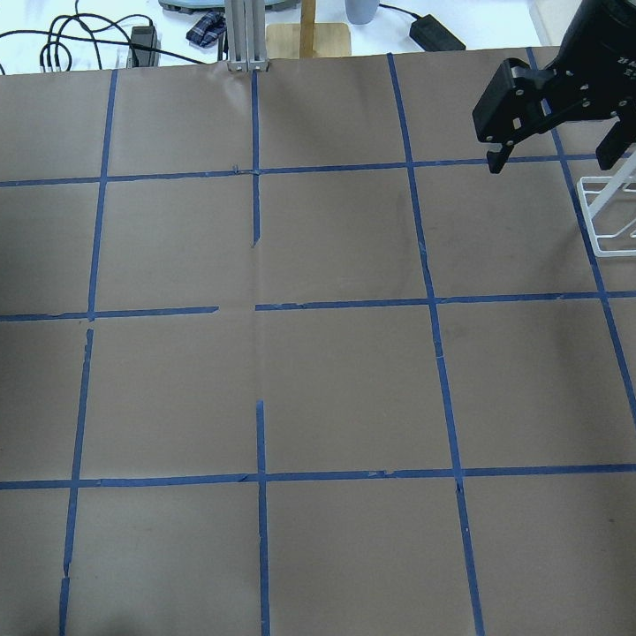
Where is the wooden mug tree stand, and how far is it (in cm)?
(307, 38), 113.7 cm
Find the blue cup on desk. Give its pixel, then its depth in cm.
(359, 11), 118.1 cm
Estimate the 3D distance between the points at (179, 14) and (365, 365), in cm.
83.5
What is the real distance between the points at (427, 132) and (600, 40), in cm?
63.0
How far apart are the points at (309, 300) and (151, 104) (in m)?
0.45
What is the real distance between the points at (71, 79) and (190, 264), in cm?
44.4
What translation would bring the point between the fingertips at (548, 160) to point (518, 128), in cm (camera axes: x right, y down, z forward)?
-4.9, -1.0, -5.5
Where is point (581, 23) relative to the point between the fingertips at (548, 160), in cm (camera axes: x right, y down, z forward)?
-4.3, -5.3, -13.0
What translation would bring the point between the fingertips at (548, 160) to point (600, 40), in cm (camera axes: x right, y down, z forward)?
-3.7, -3.8, -14.0
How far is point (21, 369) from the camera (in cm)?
86.8
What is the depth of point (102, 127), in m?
1.04
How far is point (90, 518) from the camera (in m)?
0.78
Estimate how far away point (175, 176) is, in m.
0.99
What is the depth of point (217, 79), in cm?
106.2
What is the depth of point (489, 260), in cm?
89.6
